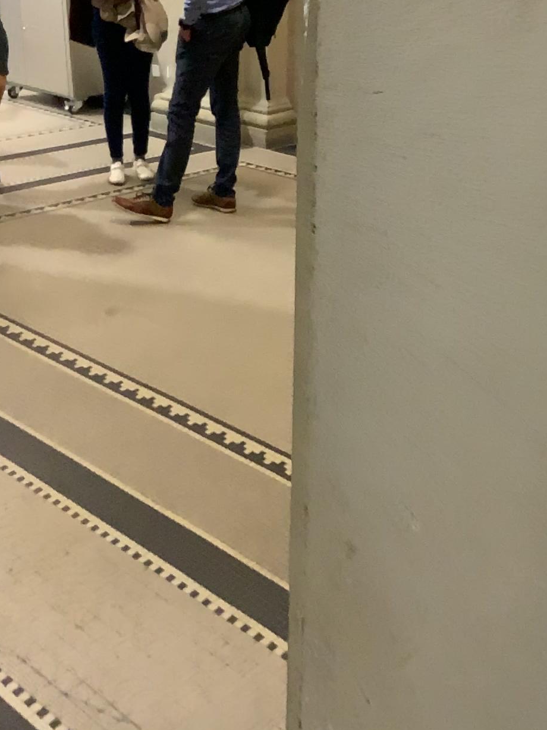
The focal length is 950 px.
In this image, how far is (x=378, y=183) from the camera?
63 cm

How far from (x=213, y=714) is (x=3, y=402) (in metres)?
1.45

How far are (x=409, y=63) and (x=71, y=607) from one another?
1.82m

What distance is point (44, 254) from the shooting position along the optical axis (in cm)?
422

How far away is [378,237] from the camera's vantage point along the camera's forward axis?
640 millimetres

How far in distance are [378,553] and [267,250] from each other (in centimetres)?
359

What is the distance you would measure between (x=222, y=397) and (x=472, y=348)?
2.40 m

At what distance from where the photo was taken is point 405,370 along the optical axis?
0.66 meters

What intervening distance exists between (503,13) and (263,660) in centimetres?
169

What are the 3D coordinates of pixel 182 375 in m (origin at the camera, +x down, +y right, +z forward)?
(0.03, -0.30, 3.15)

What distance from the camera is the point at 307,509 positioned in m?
0.77

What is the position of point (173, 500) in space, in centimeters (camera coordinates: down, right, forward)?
(35, -26, 253)

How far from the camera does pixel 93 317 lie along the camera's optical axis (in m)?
3.59

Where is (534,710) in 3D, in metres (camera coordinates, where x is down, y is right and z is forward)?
(0.24, 0.18, 0.68)

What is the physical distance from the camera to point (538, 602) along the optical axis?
2.12 feet

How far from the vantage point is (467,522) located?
2.19 ft

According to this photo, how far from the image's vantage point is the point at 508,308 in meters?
0.59

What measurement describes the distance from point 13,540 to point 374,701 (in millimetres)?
1746
